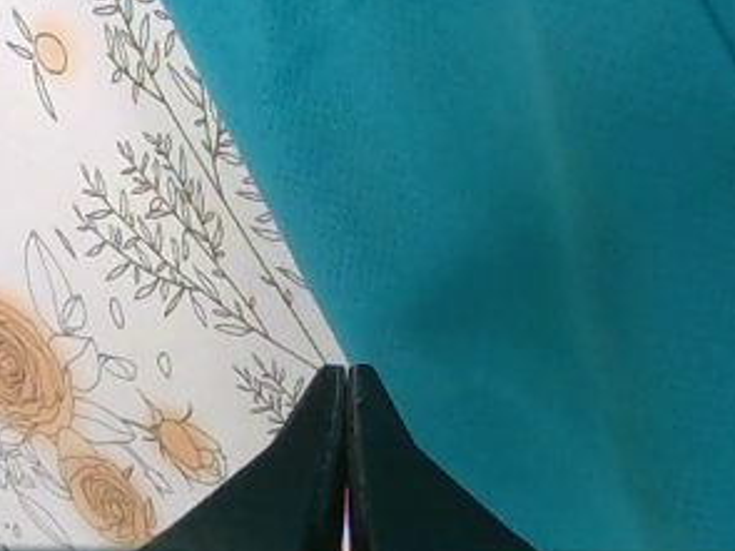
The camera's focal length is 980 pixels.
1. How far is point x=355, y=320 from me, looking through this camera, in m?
Maybe 0.16 m.
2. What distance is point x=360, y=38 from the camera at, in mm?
The depth is 141 mm.
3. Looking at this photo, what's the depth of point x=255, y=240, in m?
0.19 m, roughly.
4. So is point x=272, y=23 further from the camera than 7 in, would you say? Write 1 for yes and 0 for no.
0
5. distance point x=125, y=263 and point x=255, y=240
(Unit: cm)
About 4 cm apart.
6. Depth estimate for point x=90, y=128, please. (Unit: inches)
The depth is 8 in.
